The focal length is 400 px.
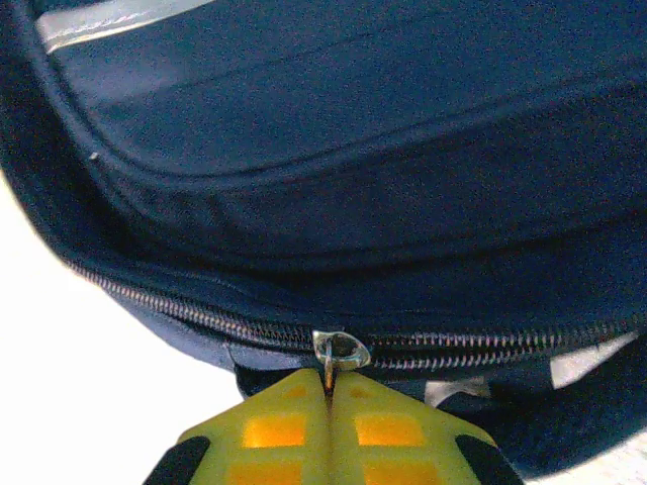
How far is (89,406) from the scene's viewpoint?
0.184 meters

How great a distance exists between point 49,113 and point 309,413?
0.181 m

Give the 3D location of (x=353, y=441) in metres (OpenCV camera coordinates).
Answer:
(0.005, 0.032, 0.064)

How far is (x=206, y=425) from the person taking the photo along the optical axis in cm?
6.6

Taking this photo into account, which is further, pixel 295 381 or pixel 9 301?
pixel 9 301

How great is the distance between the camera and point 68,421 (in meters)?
0.185

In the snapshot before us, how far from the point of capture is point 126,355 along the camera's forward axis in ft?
0.603

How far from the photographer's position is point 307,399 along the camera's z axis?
7.7 centimetres

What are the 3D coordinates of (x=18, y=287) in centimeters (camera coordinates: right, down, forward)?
(-14.9, 2.0, 19.0)

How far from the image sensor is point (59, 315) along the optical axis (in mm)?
188

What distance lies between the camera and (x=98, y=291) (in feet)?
0.612

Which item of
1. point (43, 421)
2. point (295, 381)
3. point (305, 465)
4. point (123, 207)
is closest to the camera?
point (305, 465)

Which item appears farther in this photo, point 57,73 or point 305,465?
point 57,73

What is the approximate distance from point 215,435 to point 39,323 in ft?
0.567

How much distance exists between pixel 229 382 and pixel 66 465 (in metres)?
0.089

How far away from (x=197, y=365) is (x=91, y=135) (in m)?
0.111

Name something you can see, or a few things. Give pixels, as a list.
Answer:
- zipper track (182, 312)

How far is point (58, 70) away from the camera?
179 mm
